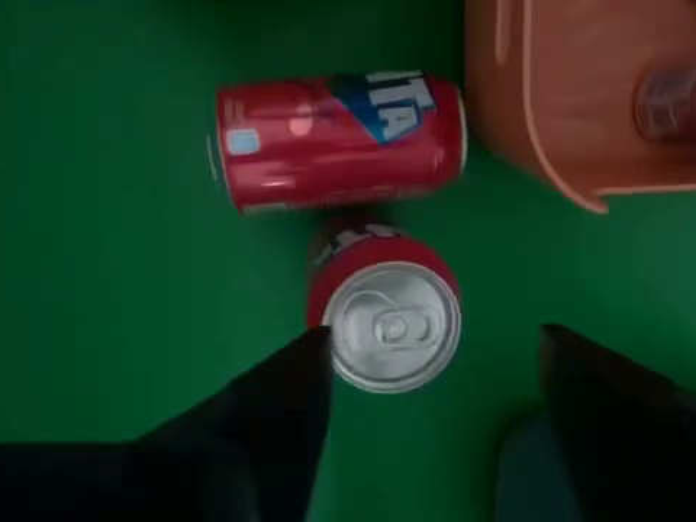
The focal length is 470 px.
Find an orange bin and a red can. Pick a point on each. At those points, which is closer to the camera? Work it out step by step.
Orange bin: pixel (558, 52), depth ≈ 28.6 cm
Red can: pixel (353, 138), depth ≈ 22.1 cm
Compare the depths: 22.1 < 28.6
Answer: red can
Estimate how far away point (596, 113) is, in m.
0.299
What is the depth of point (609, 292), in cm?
33.3
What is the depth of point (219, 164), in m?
0.218
